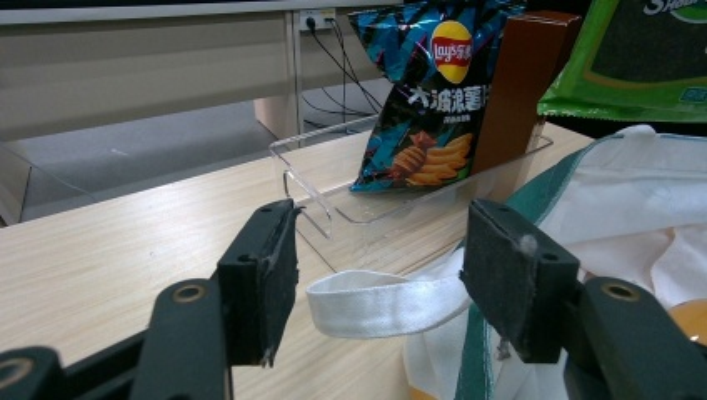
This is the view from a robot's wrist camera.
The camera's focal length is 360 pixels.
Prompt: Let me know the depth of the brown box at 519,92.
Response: about 33 centimetres

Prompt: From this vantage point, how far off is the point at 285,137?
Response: about 188 centimetres

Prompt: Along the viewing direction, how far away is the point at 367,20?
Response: about 33 centimetres

